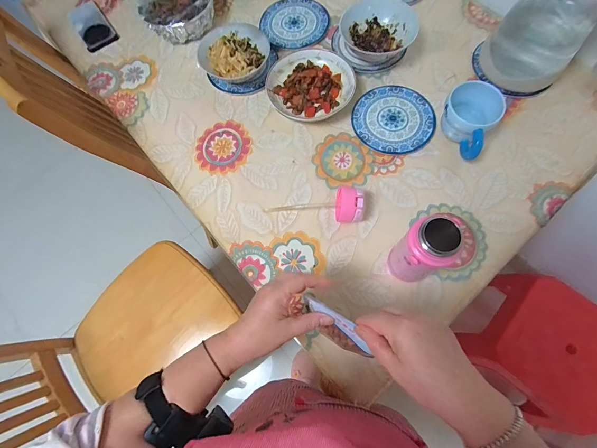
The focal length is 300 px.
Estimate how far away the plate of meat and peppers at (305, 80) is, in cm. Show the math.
Endpoints: (265, 85), (356, 85)
True size ≈ 19.2 cm
Size in the image = 356 - 265 = 91 px
Depth = focal length × true size / size in the image = 300 × 19.2 / 91 = 63.3 cm
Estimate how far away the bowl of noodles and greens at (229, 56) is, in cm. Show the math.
Endpoints: (197, 52), (270, 52)
True size ≈ 16.0 cm
Size in the image = 270 - 197 = 73 px
Depth = focal length × true size / size in the image = 300 × 16.0 / 73 = 65.8 cm
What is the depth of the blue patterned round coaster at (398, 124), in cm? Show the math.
Endpoints: (350, 119), (436, 119)
True size ≈ 17.5 cm
Size in the image = 436 - 350 = 86 px
Depth = focal length × true size / size in the image = 300 × 17.5 / 86 = 61.0 cm
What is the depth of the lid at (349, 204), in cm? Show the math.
Endpoints: (349, 186), (349, 223)
True size ≈ 6.5 cm
Size in the image = 223 - 186 = 37 px
Depth = focal length × true size / size in the image = 300 × 6.5 / 37 = 52.7 cm
